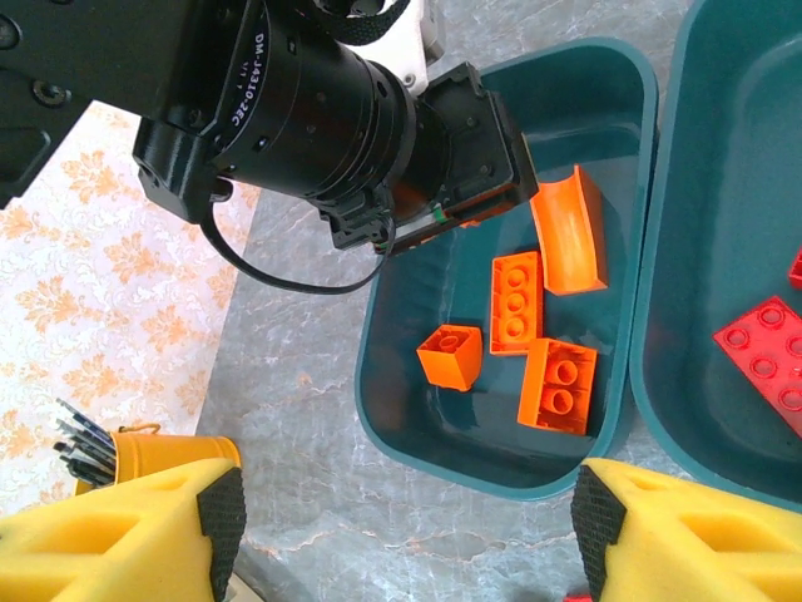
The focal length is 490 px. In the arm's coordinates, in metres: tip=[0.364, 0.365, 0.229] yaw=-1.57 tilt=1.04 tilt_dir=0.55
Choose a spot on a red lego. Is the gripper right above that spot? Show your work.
Red lego: pixel (761, 341)
Where the gripper would land: (686, 484)
Error right in the picture ≈ 0.046 m
Error up in the picture ≈ 0.059 m
Picture right, in the arm's axes = (cos(yaw), sin(yaw)) = (cos(-1.57), sin(-1.57)) = (0.001, -1.000)
Picture up, in the arm's axes = (-sin(yaw), cos(yaw)) = (1.000, 0.001)
Move = error right * picture right + error up * picture up = 0.046 * (0.001, -1.000) + 0.059 * (1.000, 0.001) = (0.059, -0.046) m
Goal = tip + move = (0.364, 0.365) + (0.059, -0.046) = (0.423, 0.319) m
Distance to move = sqrt(0.059^2 + (-0.046)^2) = 0.075 m
Lined up (within 0.02 m)? 0.075 >= 0.02, so no
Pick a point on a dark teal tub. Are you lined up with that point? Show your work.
Dark teal tub: pixel (580, 99)
Where the gripper would land: (686, 484)
Error right in the picture ≈ -0.011 m
Error up in the picture ≈ 0.222 m
Picture right, in the arm's axes = (cos(yaw), sin(yaw)) = (cos(-1.57), sin(-1.57)) = (0.001, -1.000)
Picture up, in the arm's axes = (-sin(yaw), cos(yaw)) = (1.000, 0.001)
Move = error right * picture right + error up * picture up = -0.011 * (0.001, -1.000) + 0.222 * (1.000, 0.001) = (0.222, 0.011) m
Goal = tip + move = (0.364, 0.365) + (0.222, 0.011) = (0.586, 0.376) m
Distance to move = sqrt(0.222^2 + 0.011^2) = 0.222 m
Lined up (within 0.02 m)? 0.222 >= 0.02, so no
